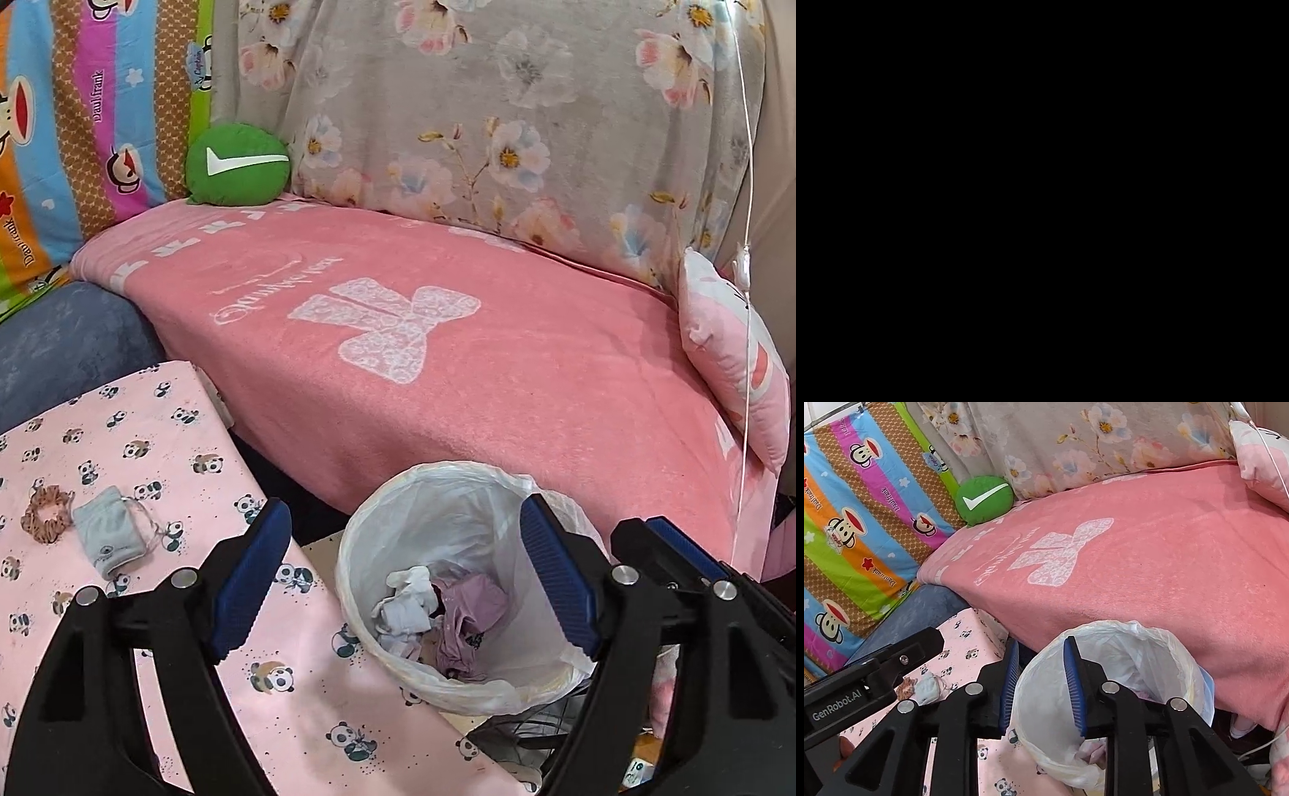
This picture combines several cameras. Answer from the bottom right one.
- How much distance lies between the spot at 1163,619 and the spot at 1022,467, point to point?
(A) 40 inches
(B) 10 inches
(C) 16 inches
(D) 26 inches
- A
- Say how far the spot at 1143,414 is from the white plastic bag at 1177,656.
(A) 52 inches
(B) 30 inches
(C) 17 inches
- B
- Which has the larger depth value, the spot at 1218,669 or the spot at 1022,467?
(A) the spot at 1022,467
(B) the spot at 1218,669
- A
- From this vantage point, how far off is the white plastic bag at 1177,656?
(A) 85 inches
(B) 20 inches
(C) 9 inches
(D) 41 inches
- C
